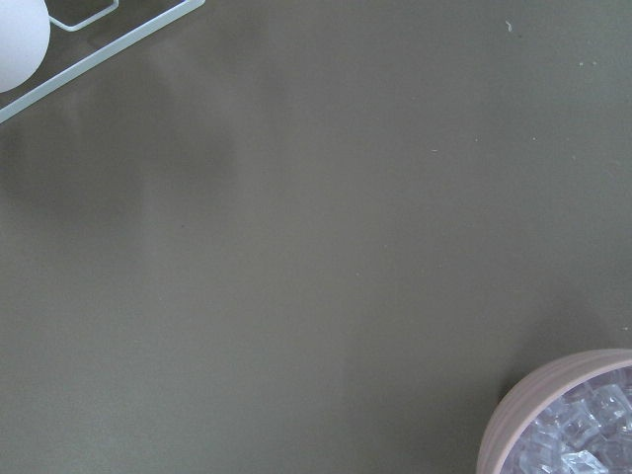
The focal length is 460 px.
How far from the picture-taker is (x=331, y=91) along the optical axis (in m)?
0.344

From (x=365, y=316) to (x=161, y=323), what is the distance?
159mm

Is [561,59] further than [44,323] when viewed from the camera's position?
No

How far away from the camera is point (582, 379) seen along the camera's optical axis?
266 mm

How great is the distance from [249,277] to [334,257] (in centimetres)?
6.8

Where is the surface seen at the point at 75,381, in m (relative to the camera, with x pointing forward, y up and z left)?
(0.363, -0.113, 0.191)

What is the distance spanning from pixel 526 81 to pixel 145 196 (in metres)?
0.300

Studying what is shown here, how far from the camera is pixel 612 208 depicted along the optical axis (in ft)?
1.133

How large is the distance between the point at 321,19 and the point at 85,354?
31.5cm

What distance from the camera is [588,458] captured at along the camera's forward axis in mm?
307

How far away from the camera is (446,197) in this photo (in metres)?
0.348

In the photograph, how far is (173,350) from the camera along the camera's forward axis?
0.360 metres

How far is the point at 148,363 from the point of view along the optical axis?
36.1 centimetres

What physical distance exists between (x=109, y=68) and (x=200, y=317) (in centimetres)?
20.2

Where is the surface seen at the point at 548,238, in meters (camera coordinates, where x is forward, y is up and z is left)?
(0.348, 0.001, -0.176)

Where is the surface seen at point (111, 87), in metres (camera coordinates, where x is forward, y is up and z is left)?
(0.348, 0.116, 0.156)

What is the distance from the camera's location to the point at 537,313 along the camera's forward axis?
1.155 feet

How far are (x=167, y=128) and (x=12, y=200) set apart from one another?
0.441ft

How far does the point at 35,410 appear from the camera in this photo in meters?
0.366
